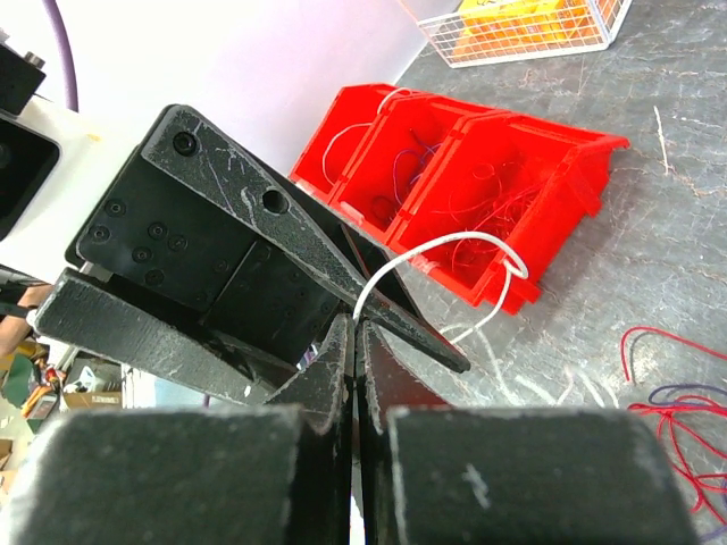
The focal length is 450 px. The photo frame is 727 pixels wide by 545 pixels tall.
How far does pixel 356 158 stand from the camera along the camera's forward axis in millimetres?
502

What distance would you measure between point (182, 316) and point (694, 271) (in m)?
0.34

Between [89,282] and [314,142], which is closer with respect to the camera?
[89,282]

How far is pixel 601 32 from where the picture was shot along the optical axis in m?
0.41

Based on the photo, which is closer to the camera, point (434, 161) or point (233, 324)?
point (233, 324)

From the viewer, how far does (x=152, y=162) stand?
137 millimetres

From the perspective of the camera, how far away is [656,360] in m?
0.31

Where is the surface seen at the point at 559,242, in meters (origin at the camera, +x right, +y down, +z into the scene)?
(0.170, -0.026, 0.380)

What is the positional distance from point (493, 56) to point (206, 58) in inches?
14.82

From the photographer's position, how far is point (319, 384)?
0.09 metres

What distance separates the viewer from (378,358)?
10.6 cm

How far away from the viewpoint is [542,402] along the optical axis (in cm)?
35.7

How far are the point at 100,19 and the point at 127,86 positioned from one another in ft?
0.26

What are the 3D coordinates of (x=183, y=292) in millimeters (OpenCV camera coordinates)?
(-66, 7, 164)

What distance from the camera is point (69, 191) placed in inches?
5.88

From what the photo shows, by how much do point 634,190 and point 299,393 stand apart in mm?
378

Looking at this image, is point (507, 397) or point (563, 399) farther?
point (507, 397)

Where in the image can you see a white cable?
(471, 235)
